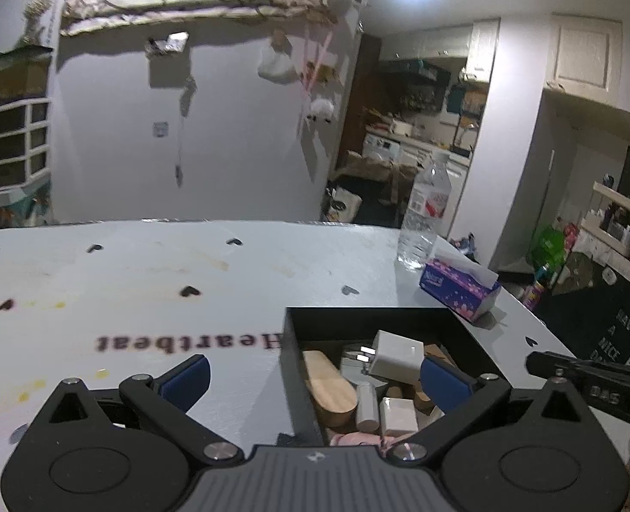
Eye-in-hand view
[INFO] measured depth of the surface at (478, 220): 6 ft
[INFO] measured depth of the surface at (60, 139): 3 ft
[INFO] measured depth of the surface at (213, 37): 3 ft
[INFO] measured depth of the surface at (396, 37): 9 ft
[INFO] measured depth of the surface at (503, 277): 6 ft
